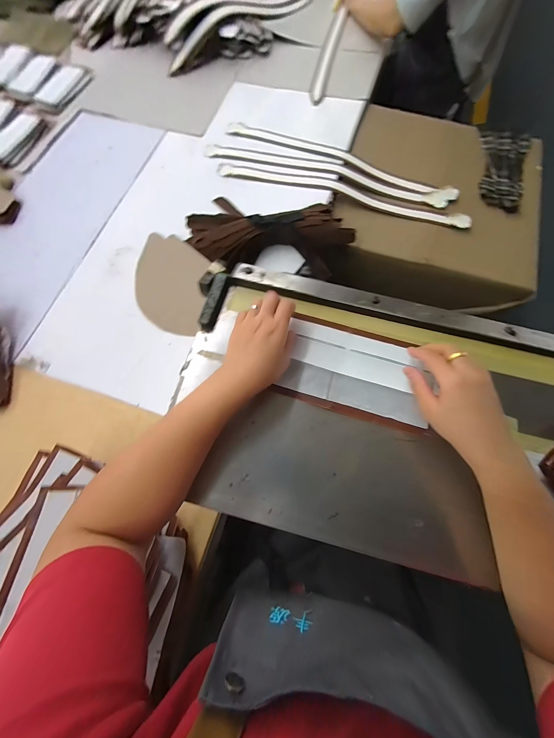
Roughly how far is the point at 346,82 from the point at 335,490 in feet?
3.255

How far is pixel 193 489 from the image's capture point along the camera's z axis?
11.60 inches

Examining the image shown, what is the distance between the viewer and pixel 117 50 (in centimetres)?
75.4

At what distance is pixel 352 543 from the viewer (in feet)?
0.957

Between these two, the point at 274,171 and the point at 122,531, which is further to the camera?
the point at 274,171

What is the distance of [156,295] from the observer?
524mm

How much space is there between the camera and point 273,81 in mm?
751

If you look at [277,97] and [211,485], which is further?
[277,97]

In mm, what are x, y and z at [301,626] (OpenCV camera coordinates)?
(20, 213, 222)

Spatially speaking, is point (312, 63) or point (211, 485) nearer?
point (211, 485)

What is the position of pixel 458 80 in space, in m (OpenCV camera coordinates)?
(0.556, -0.881, 0.821)

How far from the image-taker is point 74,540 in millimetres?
236

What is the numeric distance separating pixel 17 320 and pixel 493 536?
0.801m

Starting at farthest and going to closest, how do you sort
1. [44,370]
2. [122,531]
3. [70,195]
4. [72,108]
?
[72,108] > [70,195] > [44,370] > [122,531]

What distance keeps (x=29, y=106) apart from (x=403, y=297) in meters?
1.040

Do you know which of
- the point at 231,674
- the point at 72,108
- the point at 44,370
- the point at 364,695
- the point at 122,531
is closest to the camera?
the point at 364,695

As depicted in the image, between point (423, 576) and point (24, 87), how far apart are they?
1.412m

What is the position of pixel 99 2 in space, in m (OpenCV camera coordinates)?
(-0.503, -1.040, 0.761)

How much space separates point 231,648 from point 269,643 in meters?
0.030

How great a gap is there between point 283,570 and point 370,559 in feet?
0.431

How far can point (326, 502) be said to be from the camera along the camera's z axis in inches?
11.85

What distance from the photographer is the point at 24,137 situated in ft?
2.147

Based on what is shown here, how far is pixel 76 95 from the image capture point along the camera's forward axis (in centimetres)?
70.2
